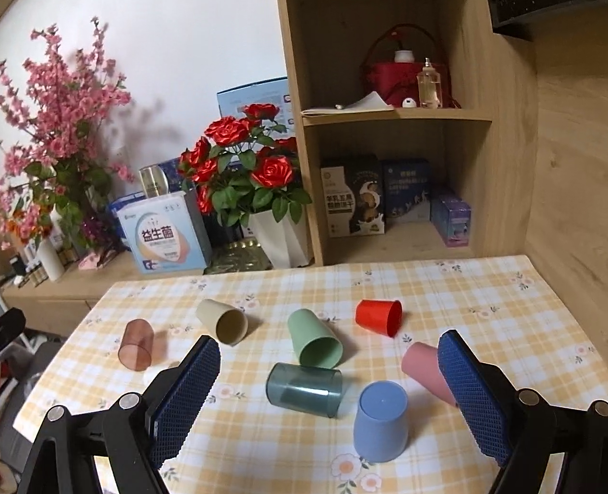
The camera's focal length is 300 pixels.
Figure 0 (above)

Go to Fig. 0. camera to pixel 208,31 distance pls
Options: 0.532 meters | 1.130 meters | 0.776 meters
0.776 meters
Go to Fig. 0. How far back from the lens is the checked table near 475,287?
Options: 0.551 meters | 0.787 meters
0.551 meters
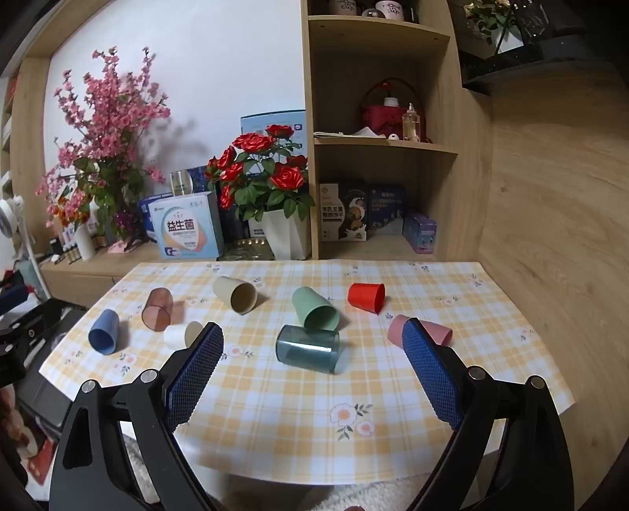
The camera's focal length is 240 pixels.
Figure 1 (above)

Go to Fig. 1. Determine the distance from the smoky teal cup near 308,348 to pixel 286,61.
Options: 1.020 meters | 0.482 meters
1.020 meters
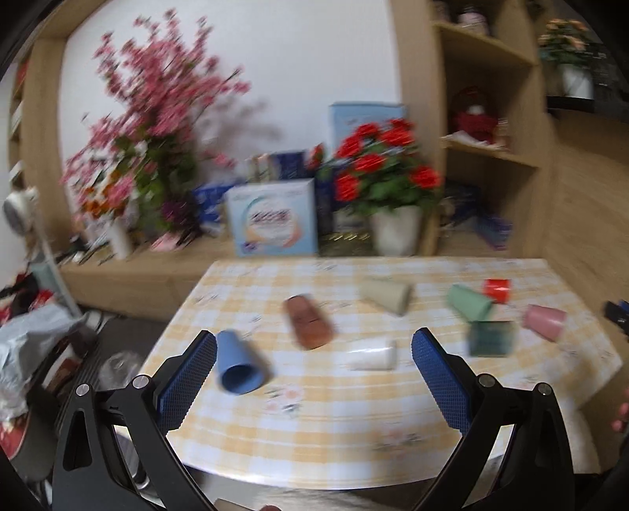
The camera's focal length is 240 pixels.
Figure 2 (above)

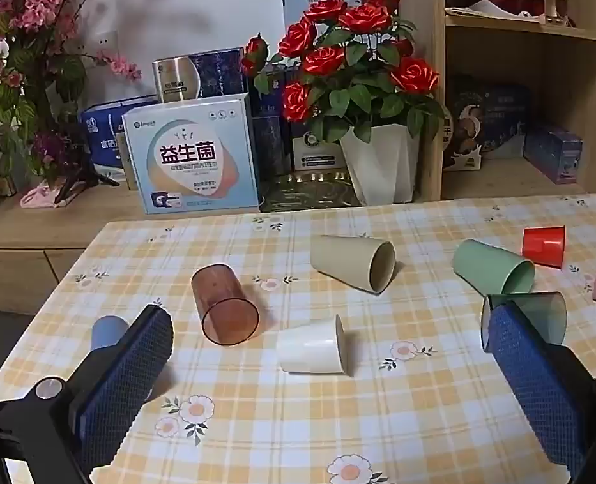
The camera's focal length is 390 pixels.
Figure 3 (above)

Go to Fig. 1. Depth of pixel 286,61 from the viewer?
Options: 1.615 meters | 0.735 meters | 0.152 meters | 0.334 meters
0.735 meters
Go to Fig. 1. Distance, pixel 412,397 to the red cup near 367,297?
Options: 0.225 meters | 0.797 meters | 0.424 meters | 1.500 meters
0.225 meters
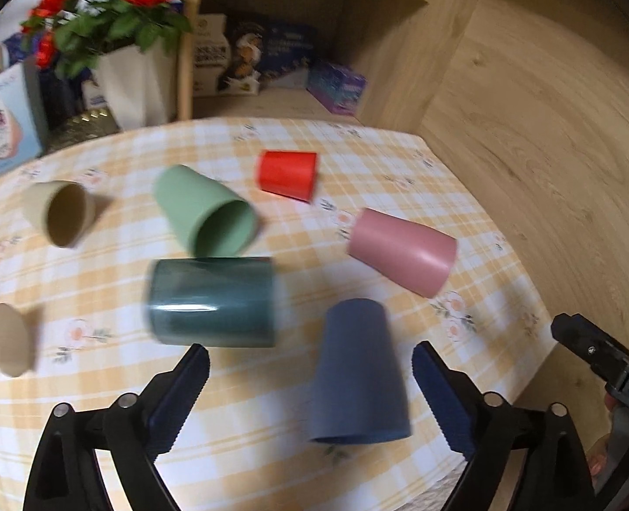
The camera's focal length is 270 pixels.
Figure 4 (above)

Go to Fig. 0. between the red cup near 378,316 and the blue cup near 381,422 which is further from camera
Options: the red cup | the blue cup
the red cup
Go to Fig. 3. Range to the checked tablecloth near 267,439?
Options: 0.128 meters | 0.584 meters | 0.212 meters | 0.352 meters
0.352 meters
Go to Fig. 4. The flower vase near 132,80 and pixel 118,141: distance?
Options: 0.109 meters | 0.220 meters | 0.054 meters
0.109 meters
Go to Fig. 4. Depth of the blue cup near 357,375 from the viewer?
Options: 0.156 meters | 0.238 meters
0.156 meters
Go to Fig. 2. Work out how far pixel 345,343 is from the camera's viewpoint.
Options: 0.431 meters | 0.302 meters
0.431 meters
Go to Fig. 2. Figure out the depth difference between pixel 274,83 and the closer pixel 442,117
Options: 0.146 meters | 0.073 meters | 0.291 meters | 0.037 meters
0.291 meters
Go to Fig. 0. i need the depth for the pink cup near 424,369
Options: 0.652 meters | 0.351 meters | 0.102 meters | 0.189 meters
0.351 meters
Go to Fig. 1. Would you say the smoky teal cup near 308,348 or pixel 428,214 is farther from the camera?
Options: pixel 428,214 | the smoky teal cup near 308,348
pixel 428,214
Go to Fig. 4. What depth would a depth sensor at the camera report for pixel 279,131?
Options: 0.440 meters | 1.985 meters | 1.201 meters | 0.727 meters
0.440 meters
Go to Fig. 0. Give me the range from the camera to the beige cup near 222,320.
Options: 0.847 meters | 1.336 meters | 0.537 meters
0.537 meters
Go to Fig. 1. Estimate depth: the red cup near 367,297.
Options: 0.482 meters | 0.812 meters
0.482 meters
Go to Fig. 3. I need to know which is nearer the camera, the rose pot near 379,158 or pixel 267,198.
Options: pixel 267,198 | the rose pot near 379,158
the rose pot near 379,158
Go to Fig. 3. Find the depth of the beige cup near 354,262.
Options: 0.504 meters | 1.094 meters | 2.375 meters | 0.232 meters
0.504 meters
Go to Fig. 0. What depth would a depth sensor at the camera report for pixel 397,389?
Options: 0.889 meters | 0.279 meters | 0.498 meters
0.279 meters
